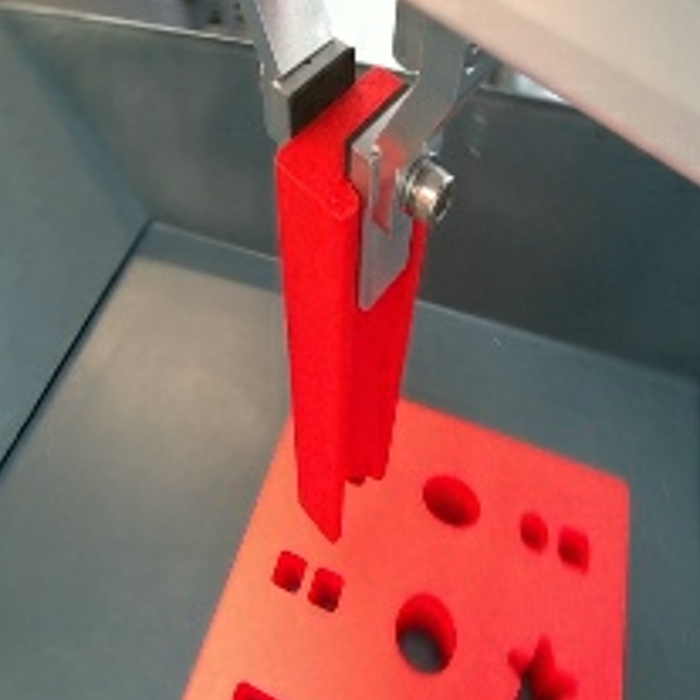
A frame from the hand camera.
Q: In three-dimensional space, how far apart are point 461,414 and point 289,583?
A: 7.0 inches
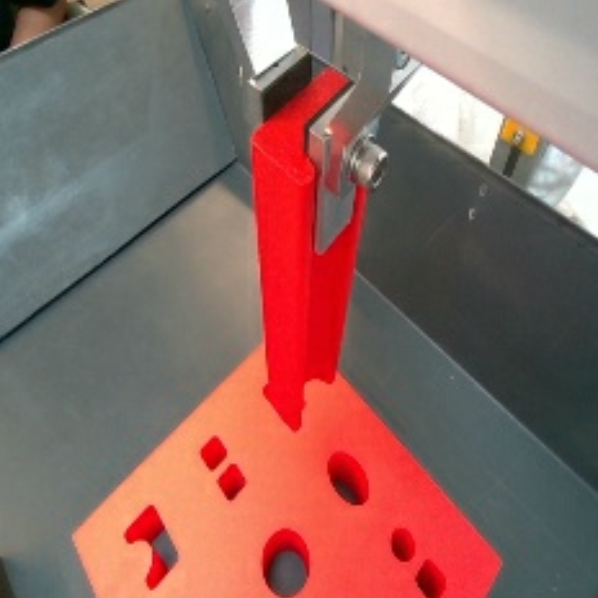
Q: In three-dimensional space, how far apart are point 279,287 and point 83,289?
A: 15.7 inches
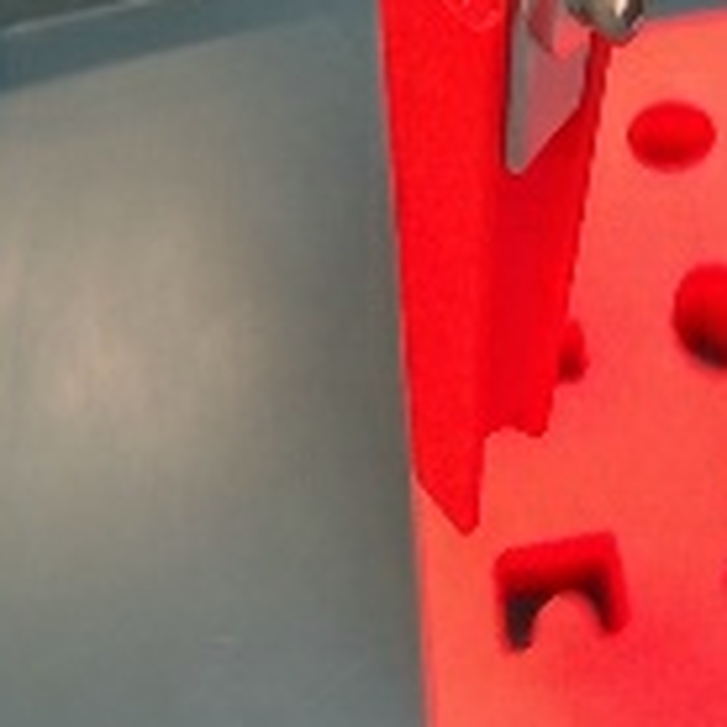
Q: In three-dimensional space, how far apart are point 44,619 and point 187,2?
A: 10.4 inches
